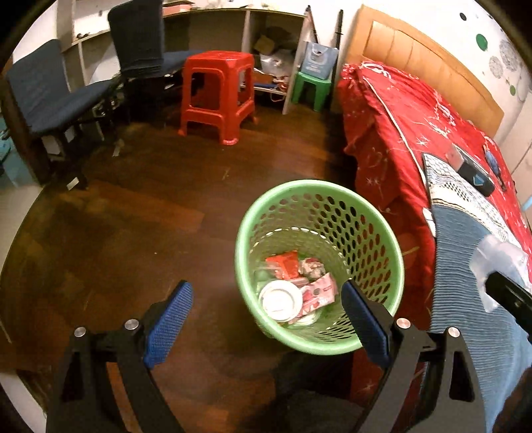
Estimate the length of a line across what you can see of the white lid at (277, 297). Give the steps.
True size ≈ 9.1 cm
Edge pixels: (264, 286), (298, 313)
Size in pixels = √((298 - 264)² + (313 - 286)²) = 43 px
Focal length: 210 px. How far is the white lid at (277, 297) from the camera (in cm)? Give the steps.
Distance = focal length · true size / size in pixels = 210 · 9.1 / 43 = 44.4 cm
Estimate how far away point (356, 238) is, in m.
0.375
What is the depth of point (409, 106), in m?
0.530
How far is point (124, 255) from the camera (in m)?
0.617
